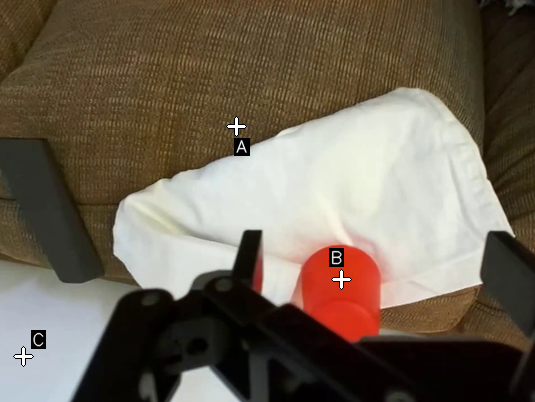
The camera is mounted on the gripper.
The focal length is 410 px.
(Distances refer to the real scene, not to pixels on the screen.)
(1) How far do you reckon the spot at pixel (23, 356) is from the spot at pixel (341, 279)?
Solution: 16.1 inches
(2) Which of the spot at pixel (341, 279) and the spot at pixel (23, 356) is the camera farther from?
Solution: The spot at pixel (23, 356)
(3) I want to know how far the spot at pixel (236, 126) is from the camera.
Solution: 14.7 inches
